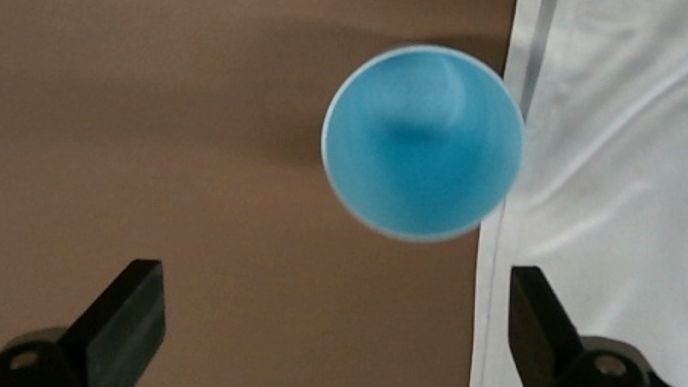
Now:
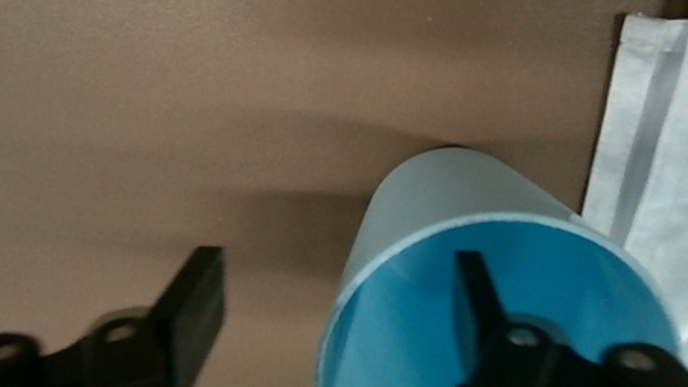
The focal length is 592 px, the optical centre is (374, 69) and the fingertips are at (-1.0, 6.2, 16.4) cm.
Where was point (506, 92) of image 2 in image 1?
[449, 5]
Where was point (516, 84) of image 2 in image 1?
out of view
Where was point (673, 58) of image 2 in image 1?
out of view
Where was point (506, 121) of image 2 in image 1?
[449, 24]
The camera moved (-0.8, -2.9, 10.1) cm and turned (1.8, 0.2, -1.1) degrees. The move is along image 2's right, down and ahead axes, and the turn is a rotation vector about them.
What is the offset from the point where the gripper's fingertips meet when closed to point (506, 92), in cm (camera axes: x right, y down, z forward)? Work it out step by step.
In image 1: (449, 5)
Lens distortion: small
Corrected for the turn = (449, 5) rotated by (-1.8, -0.2, 1.1) degrees = (448, 25)
Shift in y = 25 − 92 = -67 px
Pixels from centre = 25 − 69 = -44 px
Depth = (focal length × move down − pixels from centre × move ahead) ÷ shift = (592 × (-2.9) − (-44) × 10.1) ÷ (-67) = (-1716.8 − (-444.4)) ÷ (-67) = -1272.4 ÷ (-67) = 19.0 cm
Right of the camera = (x − centre x) × depth ÷ focal length = (506 − 374) × 19.0 ÷ 592 = 4.2 cm
Down from the camera = (y − centre y) × depth ÷ focal length = (92 − 69) × 19.0 ÷ 592 = 0.7 cm
From the fingertips = (right, down, depth) − fingertips = (4.2, 0.7, 19.0) − (-1.0, 6.2, 16.4) = (5.2, -5.5, 2.6) cm
Between the fingers? no
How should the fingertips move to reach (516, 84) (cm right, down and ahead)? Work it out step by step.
In image 1: out of view, so can't triangulate
Estimated depth ≈ 19.5 cm
Right of the camera = (x − centre x) × depth ÷ focal length = (516 − 374) × 19.5 ÷ 592 = 4.7 cm
Down from the camera = (y − centre y) × depth ÷ focal length = (84 − 69) × 19.5 ÷ 592 = 0.5 cm
From the fingertips = (right, down, depth) − fingertips = (4.7, 0.5, 19.5) − (-1.0, 6.2, 16.4) = (5.7, -5.7, 3.1) cm
Between the fingers? no
